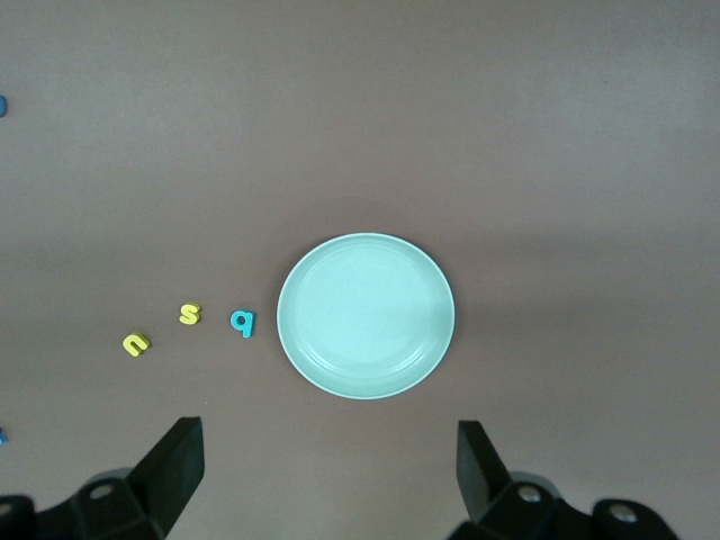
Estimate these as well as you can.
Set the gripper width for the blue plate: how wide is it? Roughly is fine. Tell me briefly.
Around 20cm across.
